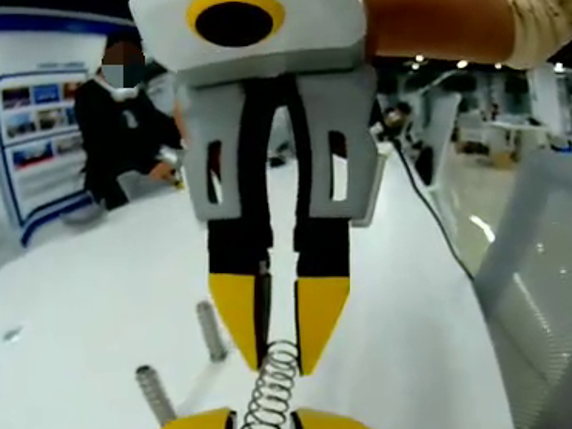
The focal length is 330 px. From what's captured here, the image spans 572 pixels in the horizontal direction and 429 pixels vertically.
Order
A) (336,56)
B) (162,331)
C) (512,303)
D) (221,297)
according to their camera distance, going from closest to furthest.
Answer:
(336,56)
(221,297)
(512,303)
(162,331)

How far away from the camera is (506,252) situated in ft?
0.949

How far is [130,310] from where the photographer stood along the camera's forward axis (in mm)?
378

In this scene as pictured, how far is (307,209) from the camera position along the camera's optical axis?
0.125 m

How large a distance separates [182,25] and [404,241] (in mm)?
453

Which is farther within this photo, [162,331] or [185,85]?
[162,331]

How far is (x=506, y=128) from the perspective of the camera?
442.6 cm

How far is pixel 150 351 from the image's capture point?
11.41 inches

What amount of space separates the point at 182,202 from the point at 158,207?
97 mm

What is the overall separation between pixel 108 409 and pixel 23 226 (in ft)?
7.317

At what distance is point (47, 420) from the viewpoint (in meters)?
0.187

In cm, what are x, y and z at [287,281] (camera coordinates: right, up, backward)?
(0.2, -8.3, -40.2)

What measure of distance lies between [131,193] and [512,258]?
1.481 metres

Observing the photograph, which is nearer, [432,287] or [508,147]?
[432,287]

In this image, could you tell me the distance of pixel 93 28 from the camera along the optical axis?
7.386ft

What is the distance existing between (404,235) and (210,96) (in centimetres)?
43.5

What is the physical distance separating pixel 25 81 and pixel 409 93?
16.601 feet

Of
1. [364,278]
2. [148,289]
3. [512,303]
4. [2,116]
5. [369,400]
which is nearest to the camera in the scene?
[369,400]

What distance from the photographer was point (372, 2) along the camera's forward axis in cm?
16.5

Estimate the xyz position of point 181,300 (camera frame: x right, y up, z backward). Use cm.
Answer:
(-13.3, -10.7, -39.0)

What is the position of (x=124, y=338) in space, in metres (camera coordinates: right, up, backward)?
(-0.181, -0.136, -0.314)

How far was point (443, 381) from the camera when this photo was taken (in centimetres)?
20.2

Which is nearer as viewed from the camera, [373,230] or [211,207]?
[211,207]
